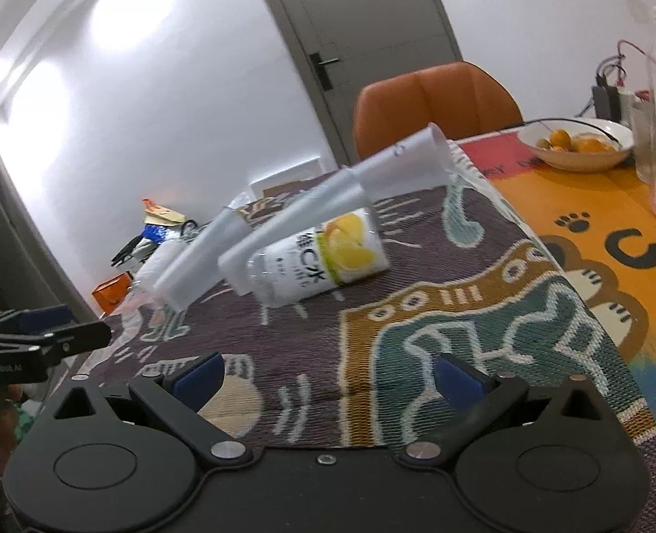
- Tell me the distance from the viewpoint to the labelled bottle. Reply in plain English. Not visible? Then just say "NOT_FOUND".
- Around 28.9 cm.
- Where in the image do you see any cups, and how far from the camera (in cm)? Not visible? Then just say "NOT_FOUND".
- (303, 217), 36.2 cm
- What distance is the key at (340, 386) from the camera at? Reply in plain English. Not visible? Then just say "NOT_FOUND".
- NOT_FOUND
- Say whether the spot at pixel (251, 319) is located less than 48 cm from the camera that shot this. (Y/N)
- Y
- Which is the far one, the spot at pixel (553, 38) or the spot at pixel (417, 193)? Reply in plain English.
- The spot at pixel (553, 38), it's more distant.
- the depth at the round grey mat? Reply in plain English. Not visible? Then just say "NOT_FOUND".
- NOT_FOUND
